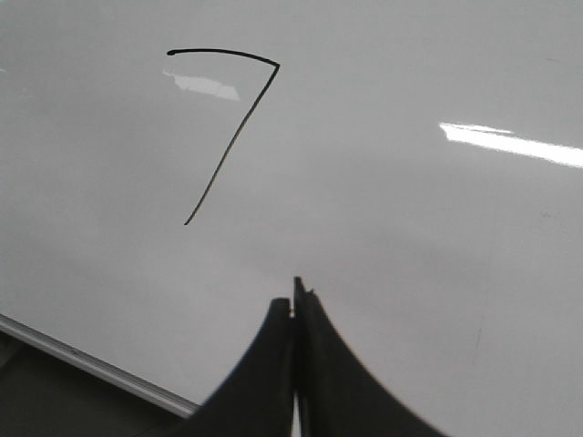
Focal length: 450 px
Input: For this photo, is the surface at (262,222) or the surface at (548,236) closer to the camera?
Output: surface at (548,236)
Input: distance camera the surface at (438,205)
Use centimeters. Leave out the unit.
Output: 32.7
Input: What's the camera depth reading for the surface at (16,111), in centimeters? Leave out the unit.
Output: 47.7
